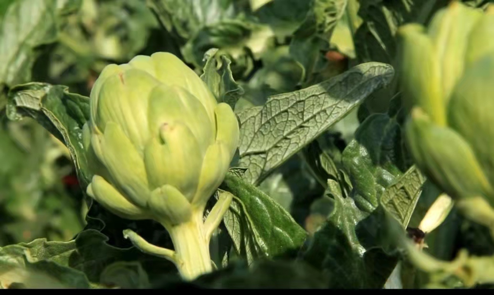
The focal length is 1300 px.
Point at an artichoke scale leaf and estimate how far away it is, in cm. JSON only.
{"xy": [123, 163], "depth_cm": 71.7}
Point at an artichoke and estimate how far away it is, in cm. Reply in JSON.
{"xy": [160, 147], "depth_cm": 70.9}
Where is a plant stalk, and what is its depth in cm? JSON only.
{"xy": [192, 248], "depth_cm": 75.5}
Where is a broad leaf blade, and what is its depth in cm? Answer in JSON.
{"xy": [302, 117], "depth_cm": 87.8}
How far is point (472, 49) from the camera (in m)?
0.62
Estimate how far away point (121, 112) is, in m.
0.71
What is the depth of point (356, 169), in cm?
86.6
